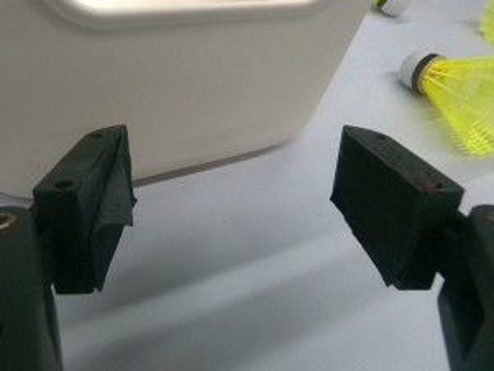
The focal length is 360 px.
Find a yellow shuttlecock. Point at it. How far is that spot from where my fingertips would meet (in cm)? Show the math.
Where the fingertips would meet: at (232, 158), depth ≈ 10.8 cm
Yellow shuttlecock: at (488, 91), depth ≈ 21.6 cm
Forward = object depth − fingertip depth = 21.6 − 10.8 = 10.8 cm
Right of the fingertips ≈ 16.1 cm
Down from the fingertips ≈ -4.6 cm
Distance = √(forward² + right² + down²) = √(10.8² + 16.1² + (-4.6)²) = 19.9 cm
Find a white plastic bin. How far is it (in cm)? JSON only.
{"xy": [41, 59], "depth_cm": 9.7}
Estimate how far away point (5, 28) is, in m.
0.088
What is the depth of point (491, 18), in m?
0.342
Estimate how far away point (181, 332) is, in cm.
12.8
